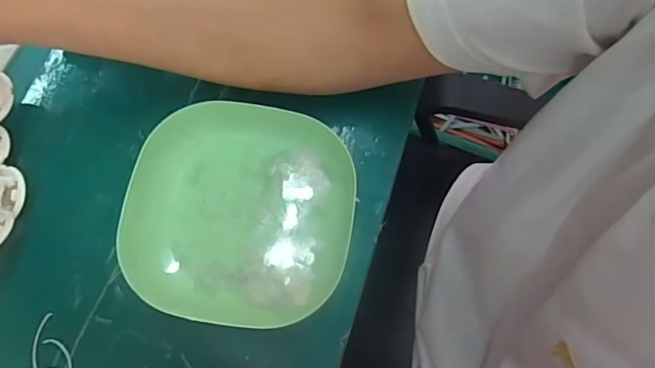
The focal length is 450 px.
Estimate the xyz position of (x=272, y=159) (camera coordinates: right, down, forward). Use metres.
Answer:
(-0.039, -0.018, 0.324)

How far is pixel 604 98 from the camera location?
0.257m

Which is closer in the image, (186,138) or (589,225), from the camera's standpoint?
(589,225)

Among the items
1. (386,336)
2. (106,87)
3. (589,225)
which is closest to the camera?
(589,225)

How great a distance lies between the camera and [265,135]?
31.8 centimetres

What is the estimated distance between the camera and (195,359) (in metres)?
0.288

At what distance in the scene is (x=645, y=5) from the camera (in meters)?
0.226

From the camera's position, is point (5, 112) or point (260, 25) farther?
point (5, 112)

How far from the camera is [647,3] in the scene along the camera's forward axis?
22.5 centimetres

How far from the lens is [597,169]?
0.266 m

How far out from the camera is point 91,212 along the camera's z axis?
312mm

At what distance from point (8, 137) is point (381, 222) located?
26.1 cm

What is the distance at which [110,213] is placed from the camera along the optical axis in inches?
12.27

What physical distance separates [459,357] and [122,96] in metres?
0.372

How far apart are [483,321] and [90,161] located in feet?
1.152

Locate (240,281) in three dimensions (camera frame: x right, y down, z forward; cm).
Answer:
(-5.7, 6.4, 29.8)

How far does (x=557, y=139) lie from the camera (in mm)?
294

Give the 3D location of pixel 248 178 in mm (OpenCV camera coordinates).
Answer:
(-56, -4, 322)

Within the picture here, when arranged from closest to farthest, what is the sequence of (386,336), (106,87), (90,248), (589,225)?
1. (589,225)
2. (90,248)
3. (106,87)
4. (386,336)

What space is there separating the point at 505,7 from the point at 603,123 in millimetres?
87

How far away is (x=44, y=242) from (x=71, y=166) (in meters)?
0.054

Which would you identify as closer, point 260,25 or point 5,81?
point 260,25
